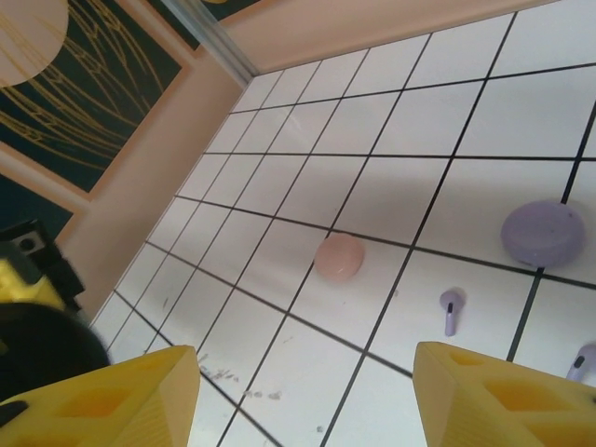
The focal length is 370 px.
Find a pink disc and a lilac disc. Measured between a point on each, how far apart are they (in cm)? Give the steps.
Pink disc: at (340, 253), depth ≈ 35.1 cm
Lilac disc: at (543, 233), depth ≈ 24.8 cm
Gap across the image ≈ 12.8 cm
Depth gap = 35.1 − 24.8 = 10.3 cm
Straight-line distance = √(gap across the image² + depth gap²) = √(12.8² + 10.3²) = 16.4 cm
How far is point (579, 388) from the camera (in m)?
0.066
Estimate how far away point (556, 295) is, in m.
0.241
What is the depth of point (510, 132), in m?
0.326
